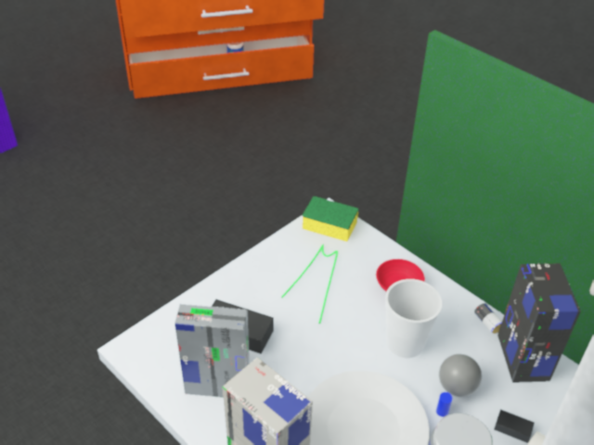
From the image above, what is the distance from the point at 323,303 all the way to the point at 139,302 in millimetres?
930

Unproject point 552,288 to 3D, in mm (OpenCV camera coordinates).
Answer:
(381, 99, 1111)

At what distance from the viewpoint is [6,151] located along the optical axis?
2.575 metres

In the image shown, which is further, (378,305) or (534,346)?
(378,305)

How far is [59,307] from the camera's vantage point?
2076 mm

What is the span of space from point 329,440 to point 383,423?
0.089 metres

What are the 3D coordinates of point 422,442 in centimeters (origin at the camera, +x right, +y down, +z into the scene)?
(18.6, 32.5, 110.1)

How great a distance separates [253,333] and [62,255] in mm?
1187

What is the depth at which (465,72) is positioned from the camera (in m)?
1.470

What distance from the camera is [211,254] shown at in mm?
2236

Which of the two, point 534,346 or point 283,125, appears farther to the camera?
point 283,125

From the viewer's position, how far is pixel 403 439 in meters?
1.114

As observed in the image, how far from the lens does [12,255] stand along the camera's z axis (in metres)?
2.217

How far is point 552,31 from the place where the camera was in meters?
3.259

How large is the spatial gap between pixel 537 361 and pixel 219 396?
499 mm

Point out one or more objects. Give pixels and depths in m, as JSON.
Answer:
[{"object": "bowl", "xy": [397, 273], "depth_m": 1.361}]

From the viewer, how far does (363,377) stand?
118.3 centimetres

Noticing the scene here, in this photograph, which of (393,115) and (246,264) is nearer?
(246,264)
